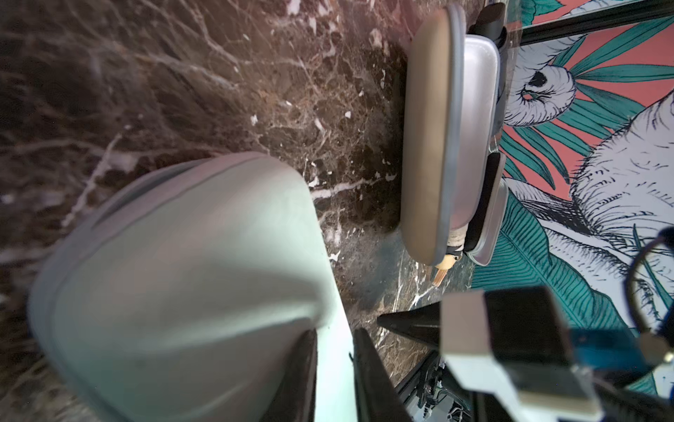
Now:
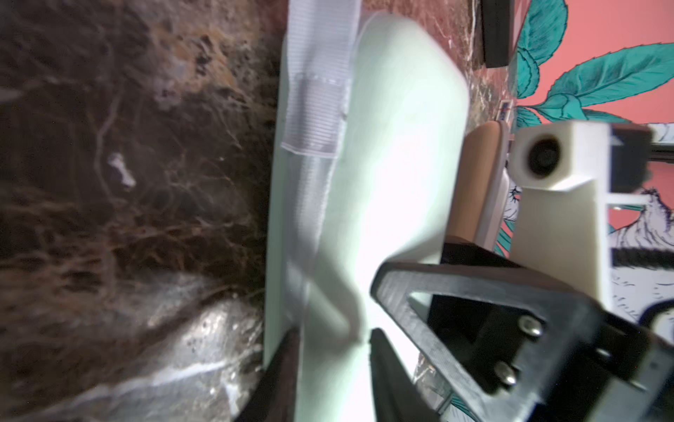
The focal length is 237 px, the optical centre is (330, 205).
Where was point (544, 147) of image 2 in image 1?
moved
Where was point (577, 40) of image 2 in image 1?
out of view
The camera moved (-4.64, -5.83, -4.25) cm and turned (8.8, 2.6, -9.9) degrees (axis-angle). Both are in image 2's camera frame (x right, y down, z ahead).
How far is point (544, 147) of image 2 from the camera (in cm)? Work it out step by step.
Same point in image 1: it moved, so can't triangulate
Estimated depth ~ 12.2 cm
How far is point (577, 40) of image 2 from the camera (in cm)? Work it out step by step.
Same point in image 1: out of view, so can't triangulate
Estimated depth ~ 46.6 cm
